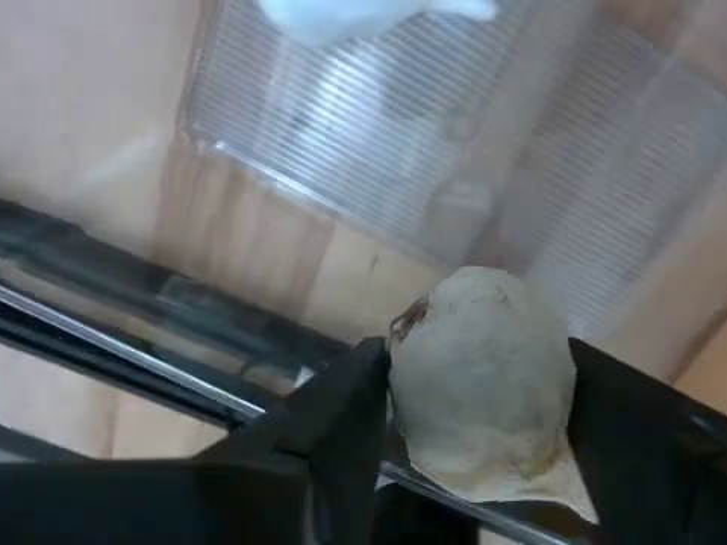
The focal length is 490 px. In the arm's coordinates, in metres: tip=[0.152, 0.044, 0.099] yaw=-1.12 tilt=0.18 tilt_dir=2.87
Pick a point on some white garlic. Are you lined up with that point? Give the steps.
White garlic: at (482, 385)
Where the gripper would land: (483, 200)
Offset right in the picture ≈ 0.003 m
Offset up in the picture ≈ 0.011 m (as if seen from straight overhead; perspective puts the point's pixel below the landing spot)
Picture right, in the arm's axes = (cos(yaw), sin(yaw)) = (cos(-1.12), sin(-1.12)) = (0.436, -0.900)
Picture up, in the arm's axes = (-sin(yaw), cos(yaw)) = (0.900, 0.436)
Move = offset right × picture right + offset up × picture up = 0.003 × (0.436, -0.900) + 0.011 × (0.900, 0.436) = (0.011, 0.002) m
Goal = tip + move = (0.152, 0.044) + (0.011, 0.002) = (0.163, 0.046) m
Distance to move = √(0.011² + 0.002²) = 0.011 m
Lined up (within 0.02 m)? 0.011 < 0.02, so yes
